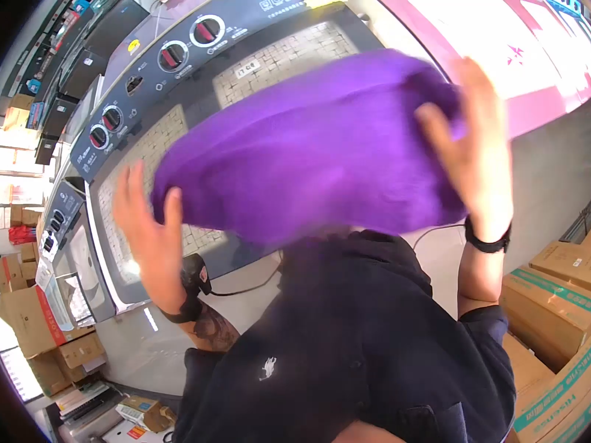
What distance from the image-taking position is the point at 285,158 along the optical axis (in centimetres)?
25.0

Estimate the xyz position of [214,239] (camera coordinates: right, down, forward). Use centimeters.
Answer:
(-14.8, 3.2, 39.2)

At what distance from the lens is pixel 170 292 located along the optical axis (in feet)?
0.770

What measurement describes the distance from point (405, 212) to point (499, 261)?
0.166 meters

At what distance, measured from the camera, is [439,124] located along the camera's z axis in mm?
169

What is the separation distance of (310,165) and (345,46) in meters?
0.271

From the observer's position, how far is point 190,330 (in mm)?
276

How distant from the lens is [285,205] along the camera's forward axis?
0.284 m

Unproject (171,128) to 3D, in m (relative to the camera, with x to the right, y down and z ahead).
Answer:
(-0.271, -0.197, 0.405)

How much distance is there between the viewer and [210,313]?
12.15 inches

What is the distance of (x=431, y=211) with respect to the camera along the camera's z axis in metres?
0.278

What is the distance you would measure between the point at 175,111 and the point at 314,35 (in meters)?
0.333

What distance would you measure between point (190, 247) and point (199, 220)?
11.3 cm

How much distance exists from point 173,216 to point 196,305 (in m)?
0.129

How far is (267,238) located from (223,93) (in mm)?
294

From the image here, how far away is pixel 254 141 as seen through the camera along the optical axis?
23.6 centimetres

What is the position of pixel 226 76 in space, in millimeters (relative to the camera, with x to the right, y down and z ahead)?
(-143, -286, 369)

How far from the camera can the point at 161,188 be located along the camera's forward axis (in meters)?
0.261
